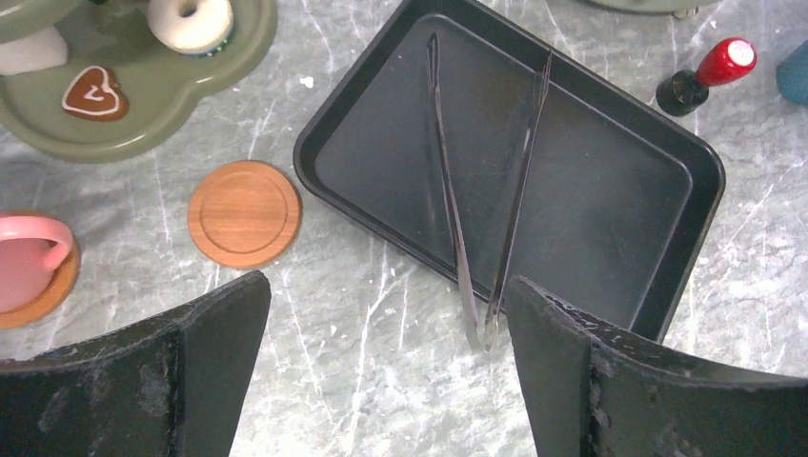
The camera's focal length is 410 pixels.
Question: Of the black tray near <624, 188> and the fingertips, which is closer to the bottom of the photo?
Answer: the fingertips

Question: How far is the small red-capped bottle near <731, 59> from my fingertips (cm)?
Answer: 37.5 centimeters

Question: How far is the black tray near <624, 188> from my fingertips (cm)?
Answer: 32.6 centimeters

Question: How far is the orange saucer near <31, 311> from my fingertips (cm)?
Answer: 31.5 centimeters

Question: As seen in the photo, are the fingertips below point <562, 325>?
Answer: no

